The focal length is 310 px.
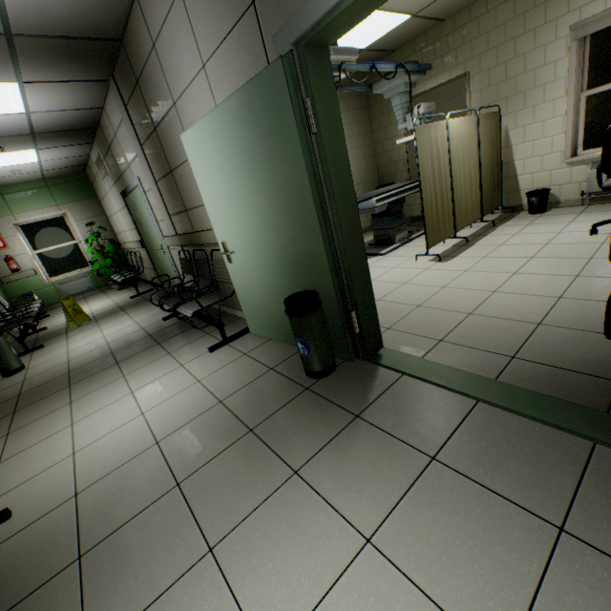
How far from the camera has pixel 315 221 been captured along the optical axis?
2.03 metres

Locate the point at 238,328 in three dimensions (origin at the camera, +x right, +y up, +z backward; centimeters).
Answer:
(-82, -29, -373)

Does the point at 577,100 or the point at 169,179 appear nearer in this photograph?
the point at 169,179

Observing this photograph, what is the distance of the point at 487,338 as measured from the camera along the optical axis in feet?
7.52

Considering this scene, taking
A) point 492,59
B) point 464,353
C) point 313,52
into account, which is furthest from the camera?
point 492,59

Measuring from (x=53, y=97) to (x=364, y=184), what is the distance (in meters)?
5.65

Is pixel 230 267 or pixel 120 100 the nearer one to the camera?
pixel 230 267

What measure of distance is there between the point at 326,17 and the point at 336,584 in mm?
2480

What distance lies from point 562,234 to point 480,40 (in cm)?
356

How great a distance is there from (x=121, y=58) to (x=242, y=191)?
111 inches

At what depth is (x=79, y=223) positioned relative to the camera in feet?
29.0

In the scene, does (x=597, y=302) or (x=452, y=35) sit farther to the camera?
(x=452, y=35)

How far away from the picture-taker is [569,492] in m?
1.23

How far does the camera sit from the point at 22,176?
24.3 feet

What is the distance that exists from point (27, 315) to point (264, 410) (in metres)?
6.18

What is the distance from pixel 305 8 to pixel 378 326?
1968mm

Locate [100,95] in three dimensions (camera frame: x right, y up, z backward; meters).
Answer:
(-2.98, 3.05, -4.44)

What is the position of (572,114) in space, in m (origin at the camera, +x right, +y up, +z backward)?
(3.92, 2.81, -4.49)

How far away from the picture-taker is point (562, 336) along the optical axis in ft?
6.88

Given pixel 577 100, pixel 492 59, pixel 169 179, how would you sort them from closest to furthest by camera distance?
pixel 169 179
pixel 577 100
pixel 492 59

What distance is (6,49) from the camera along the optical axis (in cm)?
297

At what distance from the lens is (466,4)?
474cm

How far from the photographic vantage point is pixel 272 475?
1653 millimetres
